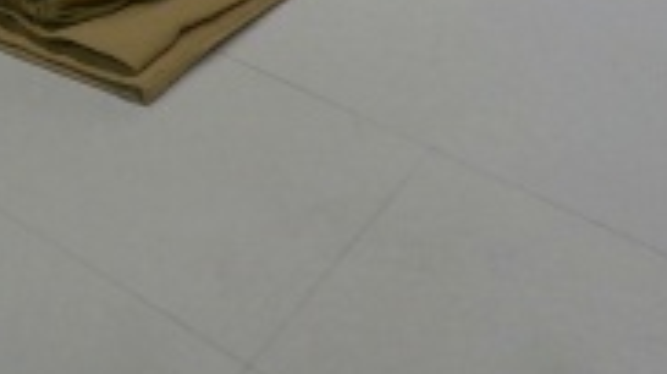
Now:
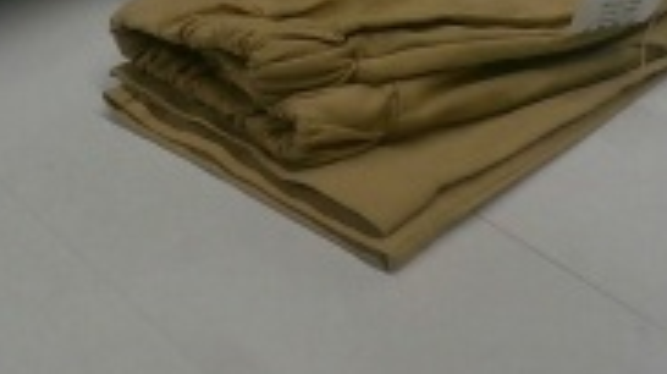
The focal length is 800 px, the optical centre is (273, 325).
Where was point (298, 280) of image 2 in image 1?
[66, 120]
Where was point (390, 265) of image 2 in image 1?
[145, 99]
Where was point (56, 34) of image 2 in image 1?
out of view
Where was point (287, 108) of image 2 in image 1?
out of view
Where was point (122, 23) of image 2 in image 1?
out of view
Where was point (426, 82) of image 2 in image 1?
out of view
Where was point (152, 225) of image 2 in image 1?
out of view
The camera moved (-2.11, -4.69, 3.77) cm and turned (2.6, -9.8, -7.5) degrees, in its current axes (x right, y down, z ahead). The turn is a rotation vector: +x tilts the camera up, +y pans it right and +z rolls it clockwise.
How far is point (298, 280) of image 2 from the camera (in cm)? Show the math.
Match in image 1: (66, 120)
Lens distortion: small
Corrected for the turn = (66, 120) rotated by (-2.6, 9.8, 7.5) degrees = (233, 148)
Shift in y = 148 - 280 = -132 px
Pixels from centre = 148 - 325 = -177 px
Depth = (focal length × move down - pixels from centre × move ahead) / shift = (800 × (-4.69) - (-177) × 3.77) / (-132) = (-3752 - (-667.29)) / (-132) = -3084.71 / (-132) = 23.4 cm
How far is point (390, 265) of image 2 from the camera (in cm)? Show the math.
Match in image 1: (145, 99)
Lens distortion: small
Corrected for the turn = (145, 99) rotated by (-2.6, 9.8, 7.5) degrees = (311, 134)
Shift in y = 134 - 265 = -131 px
Pixels from centre = 134 - 325 = -191 px
Depth = (focal length × move down - pixels from centre × move ahead) / shift = (800 × (-4.69) - (-191) × 3.77) / (-131) = (-3752 - (-720.07)) / (-131) = -3031.93 / (-131) = 23.1 cm
